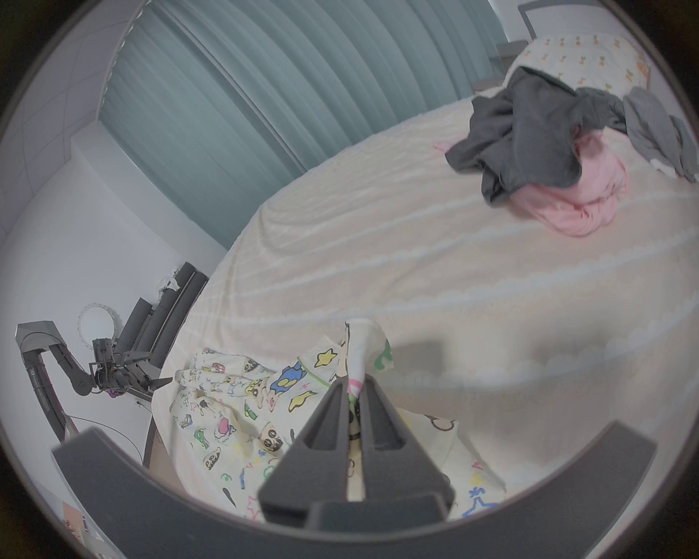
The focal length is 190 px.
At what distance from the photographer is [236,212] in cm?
175.5

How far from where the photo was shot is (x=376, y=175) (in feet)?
1.481

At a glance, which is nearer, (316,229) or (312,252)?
(312,252)

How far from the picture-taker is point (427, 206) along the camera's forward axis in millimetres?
272

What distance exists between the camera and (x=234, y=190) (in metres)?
1.538

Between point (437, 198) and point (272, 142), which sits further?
point (272, 142)

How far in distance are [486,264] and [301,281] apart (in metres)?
0.282

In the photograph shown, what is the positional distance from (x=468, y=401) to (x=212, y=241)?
2753 millimetres

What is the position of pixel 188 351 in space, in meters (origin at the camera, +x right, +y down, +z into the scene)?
(-0.531, 0.234, 0.482)

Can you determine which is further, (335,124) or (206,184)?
(206,184)

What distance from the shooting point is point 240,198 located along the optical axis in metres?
1.619

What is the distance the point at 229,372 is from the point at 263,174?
1639 mm

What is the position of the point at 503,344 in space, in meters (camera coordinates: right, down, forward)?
(0.126, 0.052, 0.122)

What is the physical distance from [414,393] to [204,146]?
2084 millimetres

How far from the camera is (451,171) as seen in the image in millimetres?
292

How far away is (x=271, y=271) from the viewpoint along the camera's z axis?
0.436m

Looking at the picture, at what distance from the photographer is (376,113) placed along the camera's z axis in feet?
3.157

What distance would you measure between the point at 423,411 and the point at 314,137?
1545 millimetres

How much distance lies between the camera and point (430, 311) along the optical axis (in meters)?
0.177

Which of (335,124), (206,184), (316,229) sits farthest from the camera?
(206,184)

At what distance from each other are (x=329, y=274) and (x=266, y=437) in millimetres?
245

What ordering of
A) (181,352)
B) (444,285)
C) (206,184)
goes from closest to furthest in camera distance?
(444,285) → (181,352) → (206,184)

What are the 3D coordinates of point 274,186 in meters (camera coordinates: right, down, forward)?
(-0.662, -0.821, 1.498)
